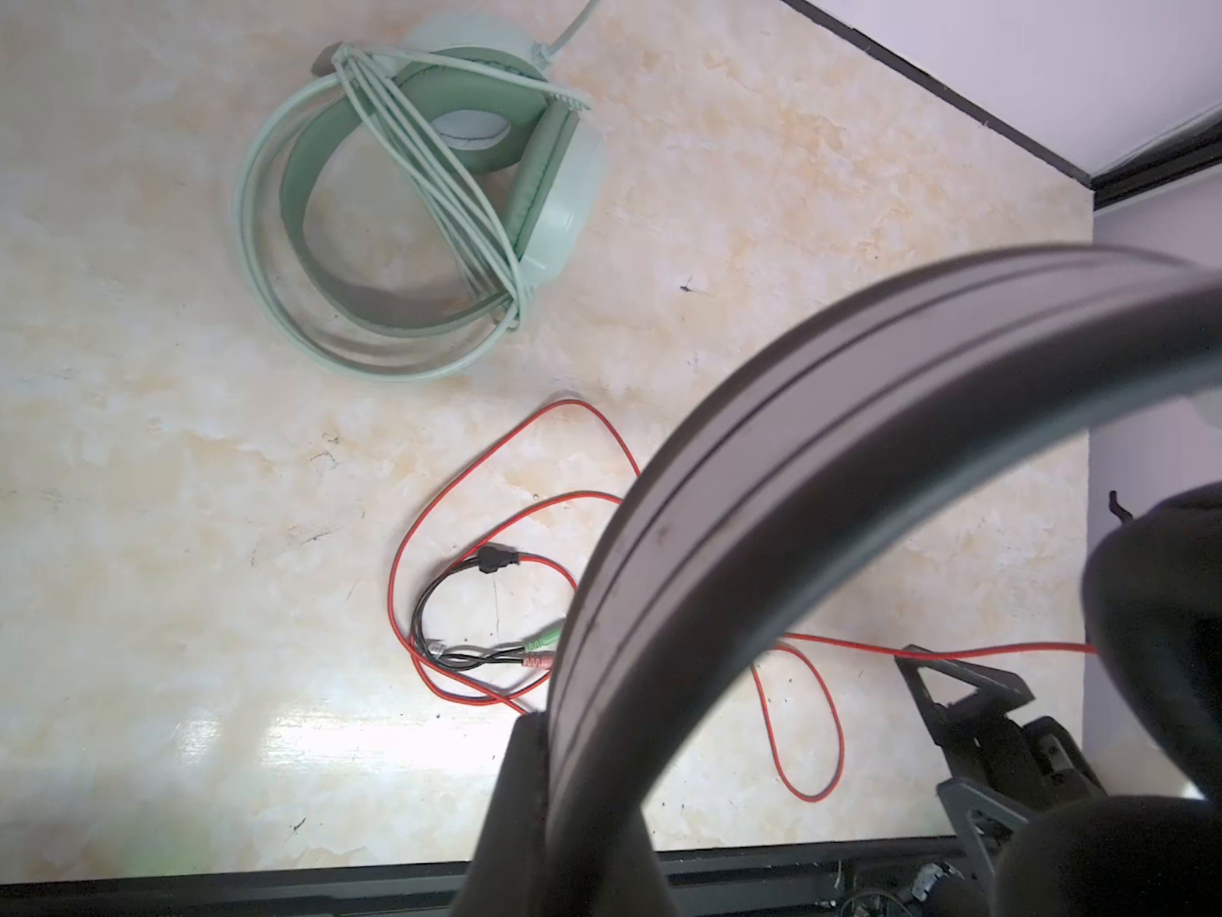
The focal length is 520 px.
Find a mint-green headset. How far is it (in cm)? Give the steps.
Position in the image: (456, 99)
Edges: (234, 214), (601, 181)
Apparent size = √((601 − 234)² + (214 − 181)²) = 368 px
True size ≈ 22.3 cm
Depth = focal length × true size ÷ apparent size = 520 × 22.3 ÷ 368 = 31.5 cm
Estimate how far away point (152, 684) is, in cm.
29.5
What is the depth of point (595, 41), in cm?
42.2
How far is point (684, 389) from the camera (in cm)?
42.9
